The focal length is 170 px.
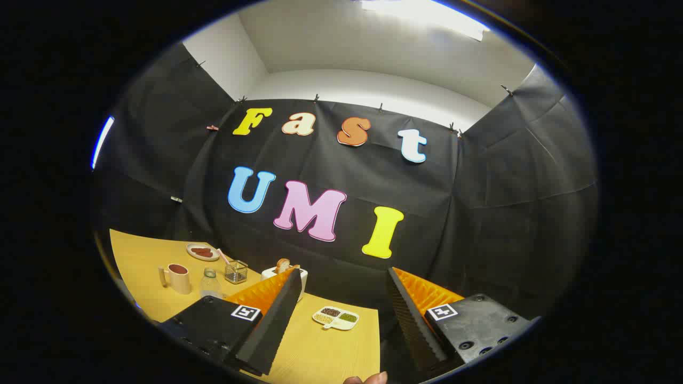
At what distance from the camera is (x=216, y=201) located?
0.94m

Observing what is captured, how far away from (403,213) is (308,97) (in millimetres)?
1322

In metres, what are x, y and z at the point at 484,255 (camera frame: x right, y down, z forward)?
(0.643, 0.303, 0.581)

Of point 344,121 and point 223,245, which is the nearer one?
point 223,245

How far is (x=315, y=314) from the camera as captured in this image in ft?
1.70

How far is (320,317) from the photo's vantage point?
50.2cm

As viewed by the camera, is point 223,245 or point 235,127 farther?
point 235,127

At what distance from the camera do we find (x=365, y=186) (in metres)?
0.93

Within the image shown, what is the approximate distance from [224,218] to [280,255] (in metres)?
0.48

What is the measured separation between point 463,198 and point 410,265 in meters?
0.55

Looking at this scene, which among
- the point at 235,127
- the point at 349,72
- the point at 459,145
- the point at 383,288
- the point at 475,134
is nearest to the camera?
the point at 383,288

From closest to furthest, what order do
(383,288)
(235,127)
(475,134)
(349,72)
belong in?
(383,288) → (475,134) → (235,127) → (349,72)

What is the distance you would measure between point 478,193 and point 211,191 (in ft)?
5.54

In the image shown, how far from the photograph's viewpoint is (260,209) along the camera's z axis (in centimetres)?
90.2

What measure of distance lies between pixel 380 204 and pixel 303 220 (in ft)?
1.34

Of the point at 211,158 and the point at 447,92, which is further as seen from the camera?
the point at 447,92

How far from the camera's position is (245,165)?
3.293ft

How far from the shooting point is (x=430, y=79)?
119.8 cm

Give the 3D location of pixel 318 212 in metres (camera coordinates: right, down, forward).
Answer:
(-0.144, 0.077, 0.885)

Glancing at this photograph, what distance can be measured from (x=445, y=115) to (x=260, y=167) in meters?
1.48

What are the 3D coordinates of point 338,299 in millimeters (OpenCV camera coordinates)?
(-43, 589, 755)

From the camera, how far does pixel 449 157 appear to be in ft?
3.21

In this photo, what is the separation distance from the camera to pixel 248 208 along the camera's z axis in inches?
35.82
